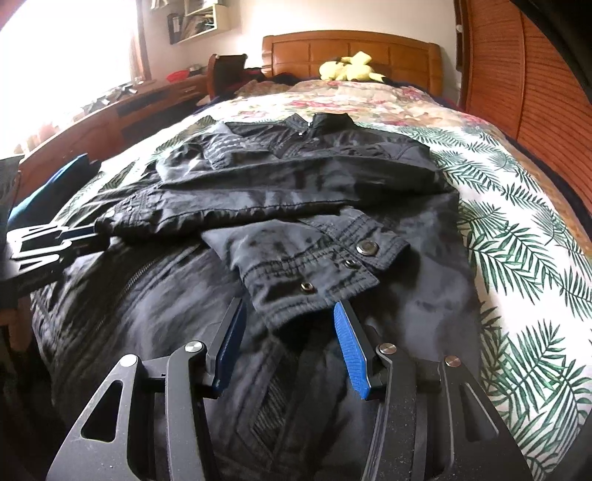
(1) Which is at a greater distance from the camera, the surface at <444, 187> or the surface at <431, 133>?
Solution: the surface at <431, 133>
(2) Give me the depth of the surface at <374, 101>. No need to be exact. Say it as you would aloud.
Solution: ninety-three centimetres
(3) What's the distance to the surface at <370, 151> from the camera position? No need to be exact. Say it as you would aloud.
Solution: thirty-two centimetres
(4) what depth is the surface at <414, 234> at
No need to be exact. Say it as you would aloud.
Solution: eighteen centimetres
